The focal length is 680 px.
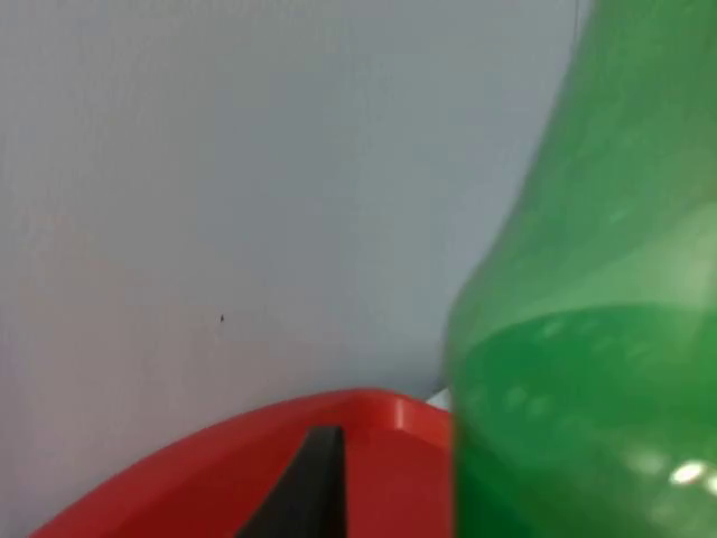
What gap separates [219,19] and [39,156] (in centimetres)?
8.1

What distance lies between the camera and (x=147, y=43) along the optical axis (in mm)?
231

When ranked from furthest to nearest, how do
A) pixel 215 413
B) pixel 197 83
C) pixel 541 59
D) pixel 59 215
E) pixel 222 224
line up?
pixel 541 59 → pixel 215 413 → pixel 222 224 → pixel 197 83 → pixel 59 215

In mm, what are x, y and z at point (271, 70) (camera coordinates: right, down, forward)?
(-36, -83, 271)

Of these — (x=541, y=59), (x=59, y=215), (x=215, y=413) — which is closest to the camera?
(x=59, y=215)

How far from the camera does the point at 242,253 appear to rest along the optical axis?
287mm

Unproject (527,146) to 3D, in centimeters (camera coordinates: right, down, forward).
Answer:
(10.3, -8.5, 43.4)

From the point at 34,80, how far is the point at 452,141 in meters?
0.222

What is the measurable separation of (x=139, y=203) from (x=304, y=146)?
3.12 inches

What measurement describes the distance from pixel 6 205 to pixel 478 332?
0.291 meters

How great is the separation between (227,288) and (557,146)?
274 millimetres

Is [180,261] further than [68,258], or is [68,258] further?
[180,261]

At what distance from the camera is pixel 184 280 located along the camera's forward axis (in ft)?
0.883

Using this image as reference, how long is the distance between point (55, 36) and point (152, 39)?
0.109 feet

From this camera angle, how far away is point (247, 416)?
0.307m

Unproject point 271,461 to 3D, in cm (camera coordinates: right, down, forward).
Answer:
(-3.9, 7.7, 29.5)

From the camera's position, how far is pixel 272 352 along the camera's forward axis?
31.8cm

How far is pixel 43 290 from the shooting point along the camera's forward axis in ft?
0.748

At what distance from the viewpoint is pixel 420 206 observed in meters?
0.370

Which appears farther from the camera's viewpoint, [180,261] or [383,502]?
[383,502]

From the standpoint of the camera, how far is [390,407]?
1.102ft

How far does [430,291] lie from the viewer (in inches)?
15.87

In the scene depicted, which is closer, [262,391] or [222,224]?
[222,224]
